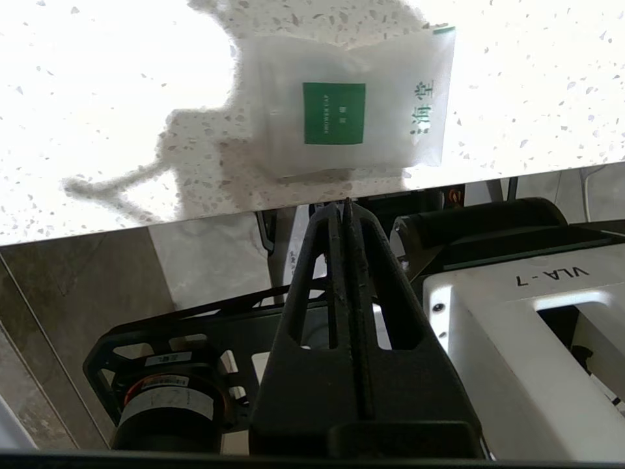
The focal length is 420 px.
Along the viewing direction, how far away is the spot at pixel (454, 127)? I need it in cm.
22.5 centimeters

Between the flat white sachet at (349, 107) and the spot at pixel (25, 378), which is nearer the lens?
the flat white sachet at (349, 107)

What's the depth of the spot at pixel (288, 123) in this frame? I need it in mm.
205 millimeters

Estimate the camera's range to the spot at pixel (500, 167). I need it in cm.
23.8 centimeters

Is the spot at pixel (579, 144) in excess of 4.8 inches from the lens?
yes

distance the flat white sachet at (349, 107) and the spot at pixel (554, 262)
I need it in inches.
11.0 inches

